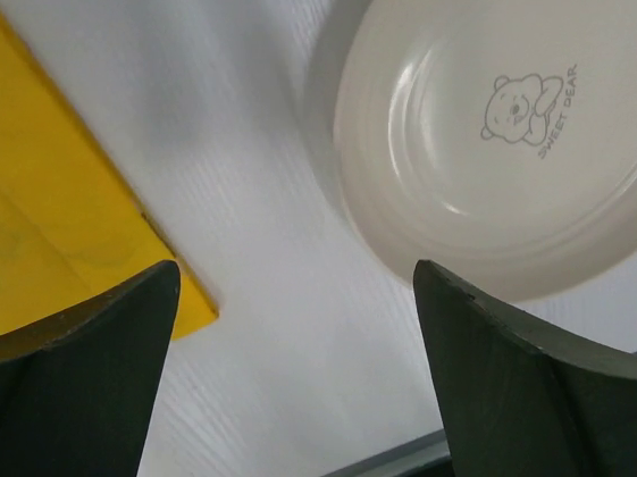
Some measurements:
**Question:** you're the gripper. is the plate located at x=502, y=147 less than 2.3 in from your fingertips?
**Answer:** No.

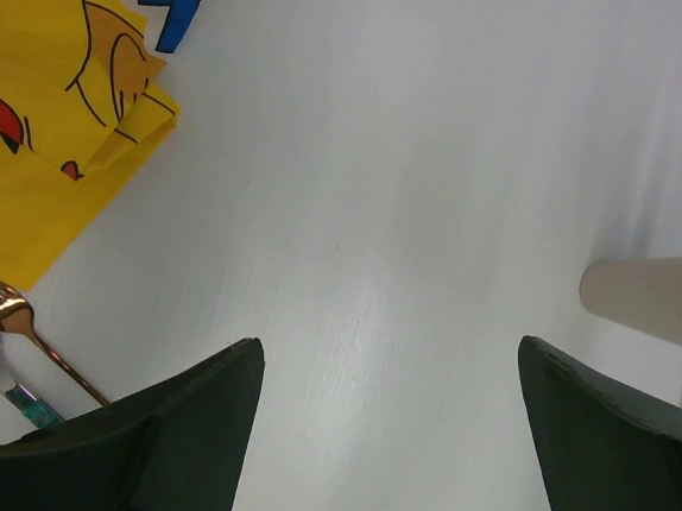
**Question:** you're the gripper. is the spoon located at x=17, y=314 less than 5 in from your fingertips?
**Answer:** No.

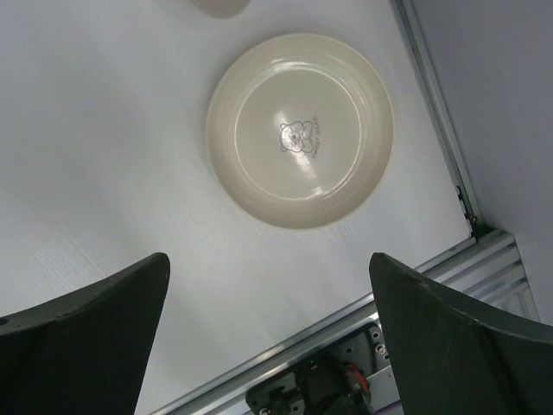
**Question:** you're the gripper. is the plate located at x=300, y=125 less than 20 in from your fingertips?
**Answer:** Yes.

